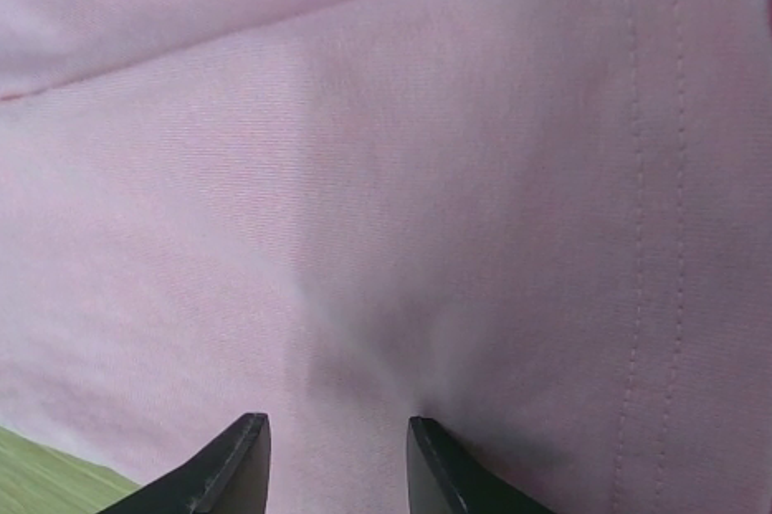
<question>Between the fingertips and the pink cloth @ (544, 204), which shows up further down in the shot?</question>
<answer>The fingertips</answer>
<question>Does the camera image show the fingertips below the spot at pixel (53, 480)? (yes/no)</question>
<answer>No</answer>
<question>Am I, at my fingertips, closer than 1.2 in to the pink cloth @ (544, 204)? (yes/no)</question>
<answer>No</answer>
